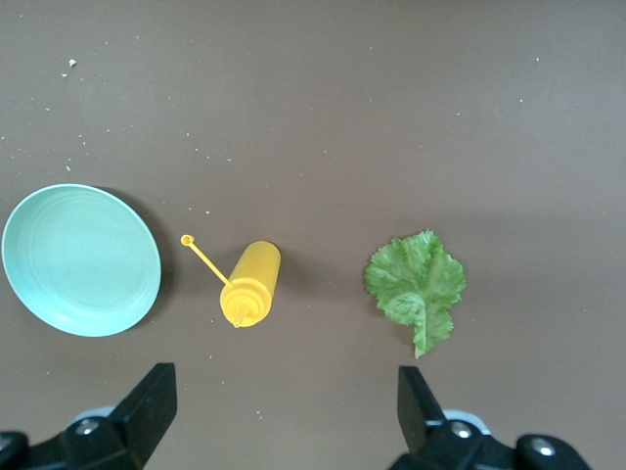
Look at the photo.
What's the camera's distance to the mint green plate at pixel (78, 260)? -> 19.3 inches
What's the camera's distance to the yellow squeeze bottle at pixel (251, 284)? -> 13.7 inches
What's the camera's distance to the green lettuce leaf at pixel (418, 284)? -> 19.0 inches
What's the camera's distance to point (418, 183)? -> 18.2 inches
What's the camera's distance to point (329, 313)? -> 19.9 inches
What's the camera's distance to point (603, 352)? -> 20.1 inches
